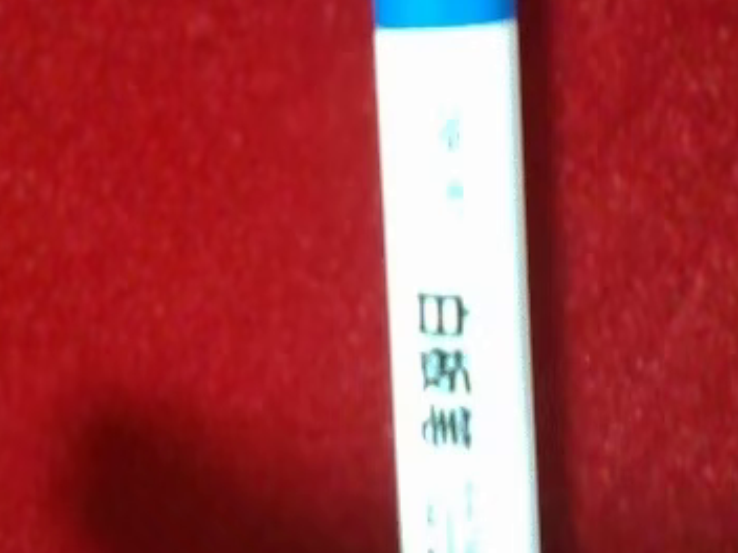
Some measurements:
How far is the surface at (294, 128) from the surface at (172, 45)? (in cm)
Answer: Around 1.8 centimetres
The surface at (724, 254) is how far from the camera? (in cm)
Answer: Around 16.1 centimetres
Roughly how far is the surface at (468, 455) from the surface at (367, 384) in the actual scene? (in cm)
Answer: Around 2.0 centimetres
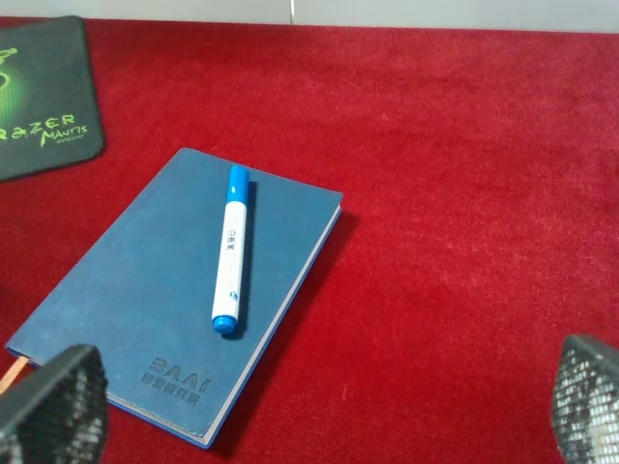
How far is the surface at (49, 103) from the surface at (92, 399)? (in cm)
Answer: Around 52.2 centimetres
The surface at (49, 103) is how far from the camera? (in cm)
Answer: Around 56.5 centimetres
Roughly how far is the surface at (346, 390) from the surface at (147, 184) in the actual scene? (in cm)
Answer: Around 24.9 centimetres
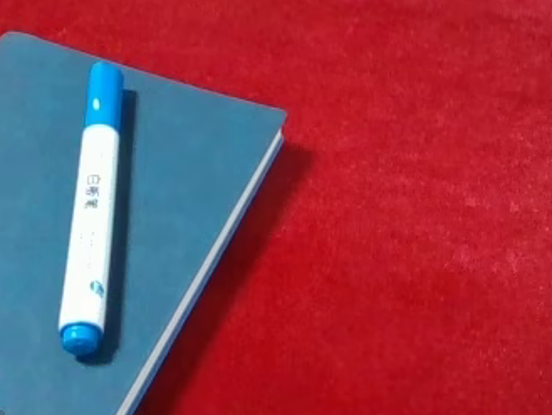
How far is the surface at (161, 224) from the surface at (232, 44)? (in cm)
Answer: Around 13.4 centimetres
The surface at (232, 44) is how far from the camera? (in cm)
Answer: Around 51.6 centimetres
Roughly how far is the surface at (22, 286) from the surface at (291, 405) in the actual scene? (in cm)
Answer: Around 11.7 centimetres
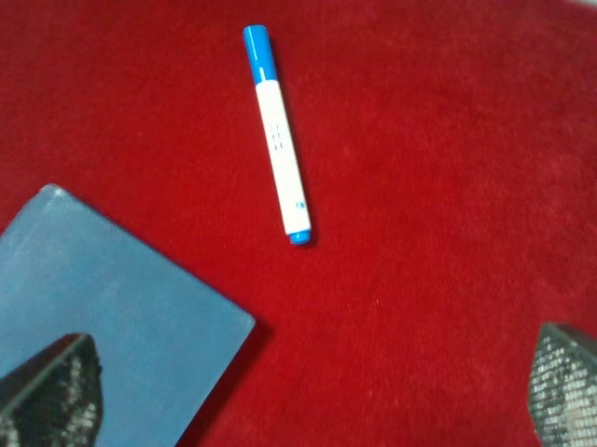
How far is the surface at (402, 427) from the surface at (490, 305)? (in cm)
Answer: Around 10.0 centimetres
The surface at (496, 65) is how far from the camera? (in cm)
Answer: Around 40.4 centimetres
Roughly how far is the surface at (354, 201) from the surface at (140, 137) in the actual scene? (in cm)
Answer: Around 14.7 centimetres
